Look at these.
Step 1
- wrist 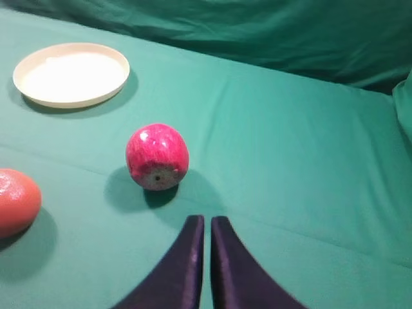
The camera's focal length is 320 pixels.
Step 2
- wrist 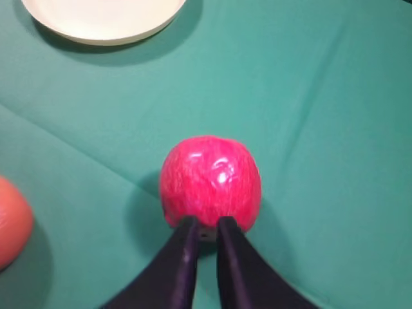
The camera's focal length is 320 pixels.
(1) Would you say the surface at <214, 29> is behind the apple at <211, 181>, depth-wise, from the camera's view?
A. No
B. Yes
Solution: B. Yes
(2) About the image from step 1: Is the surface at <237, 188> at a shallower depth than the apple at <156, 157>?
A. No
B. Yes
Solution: A. No
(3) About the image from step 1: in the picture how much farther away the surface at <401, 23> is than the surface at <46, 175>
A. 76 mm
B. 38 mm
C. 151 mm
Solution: C. 151 mm
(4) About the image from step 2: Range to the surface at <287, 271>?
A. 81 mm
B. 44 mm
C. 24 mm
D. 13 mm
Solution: A. 81 mm
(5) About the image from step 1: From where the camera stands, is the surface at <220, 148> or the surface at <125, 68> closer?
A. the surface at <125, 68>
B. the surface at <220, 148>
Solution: B. the surface at <220, 148>
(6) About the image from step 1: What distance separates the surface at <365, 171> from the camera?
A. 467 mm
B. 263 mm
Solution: A. 467 mm
